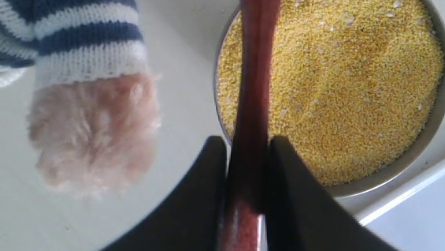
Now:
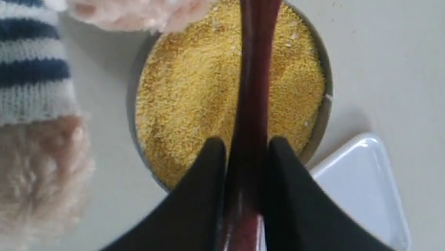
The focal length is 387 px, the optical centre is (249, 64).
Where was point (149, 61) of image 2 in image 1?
[228, 43]
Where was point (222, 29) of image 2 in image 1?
[307, 4]
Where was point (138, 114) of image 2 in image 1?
[221, 94]
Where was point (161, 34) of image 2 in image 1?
[236, 13]
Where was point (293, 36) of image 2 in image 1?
[396, 4]
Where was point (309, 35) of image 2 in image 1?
[418, 0]
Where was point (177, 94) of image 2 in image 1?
hidden
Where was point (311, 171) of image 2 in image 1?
[443, 164]
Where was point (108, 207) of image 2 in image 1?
hidden
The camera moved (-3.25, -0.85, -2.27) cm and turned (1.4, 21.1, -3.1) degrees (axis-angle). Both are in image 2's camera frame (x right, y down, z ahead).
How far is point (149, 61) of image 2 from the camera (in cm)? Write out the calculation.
Match in image 1: (228, 43)
Lens distortion: small
Without the rotation = (228, 43) rotated by (-1.4, -21.1, 3.1) degrees = (76, 46)
Shift in x = 76 - 149 = -73 px
Pixels from centre = 76 - 249 = -173 px
Depth = (focal length · move right - pixels from centre · move ahead) / shift = (387 · (-3.25) - (-173) · (-2.27)) / (-73) = (-1257.75 - 392.71) / (-73) = -1650.46 / (-73) = 22.6 cm
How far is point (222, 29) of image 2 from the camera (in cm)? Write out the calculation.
Match in image 1: (307, 4)
Lens distortion: small
Without the rotation = (307, 4) rotated by (-1.4, -21.1, 3.1) degrees = (166, 12)
Shift in x = 166 - 222 = -56 px
Pixels from centre = 166 - 249 = -83 px
Depth = (focal length · move right - pixels from centre · move ahead) / shift = (387 · (-3.25) - (-83) · (-2.27)) / (-56) = (-1257.75 - 188.41) / (-56) = -1446.16 / (-56) = 25.8 cm
